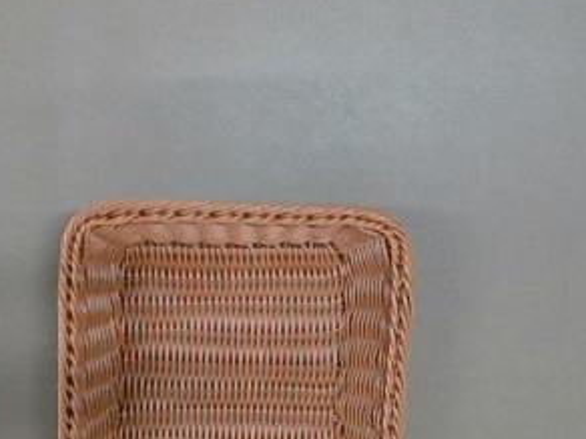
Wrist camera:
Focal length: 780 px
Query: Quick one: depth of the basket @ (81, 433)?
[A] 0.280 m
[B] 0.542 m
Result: [B]
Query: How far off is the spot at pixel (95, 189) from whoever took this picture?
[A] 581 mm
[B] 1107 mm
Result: [A]
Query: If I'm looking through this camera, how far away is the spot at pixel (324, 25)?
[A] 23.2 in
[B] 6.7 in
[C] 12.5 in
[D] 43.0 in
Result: [A]
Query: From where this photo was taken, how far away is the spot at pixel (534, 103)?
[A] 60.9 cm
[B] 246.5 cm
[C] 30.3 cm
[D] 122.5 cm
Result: [A]
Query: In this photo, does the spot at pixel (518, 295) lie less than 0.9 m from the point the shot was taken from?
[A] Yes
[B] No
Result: [A]
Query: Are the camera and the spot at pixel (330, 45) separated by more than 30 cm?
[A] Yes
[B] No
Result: [A]
